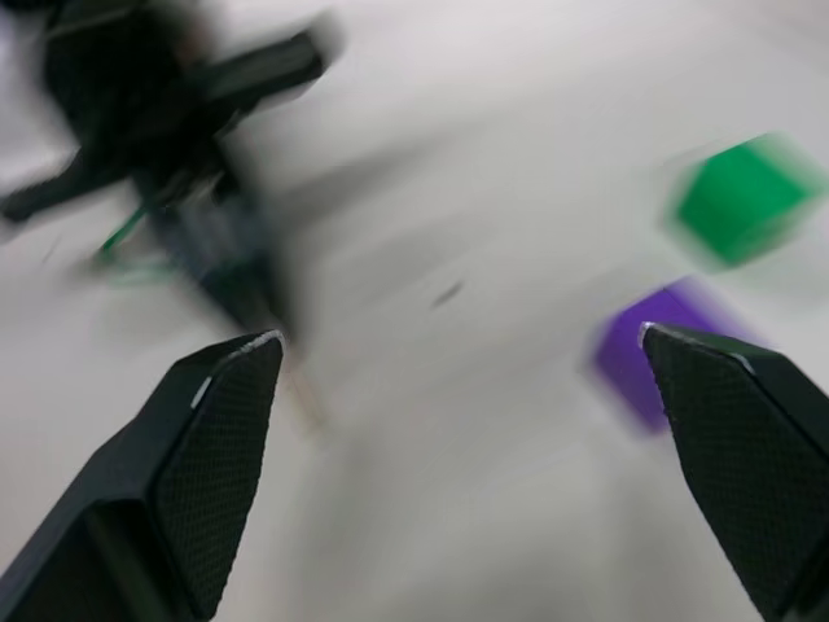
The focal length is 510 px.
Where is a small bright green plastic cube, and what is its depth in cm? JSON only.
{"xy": [749, 193], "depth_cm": 16.3}
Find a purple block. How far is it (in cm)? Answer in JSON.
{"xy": [680, 305], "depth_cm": 13.9}
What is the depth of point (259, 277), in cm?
15.2
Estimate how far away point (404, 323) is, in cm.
17.3
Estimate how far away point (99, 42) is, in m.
0.129
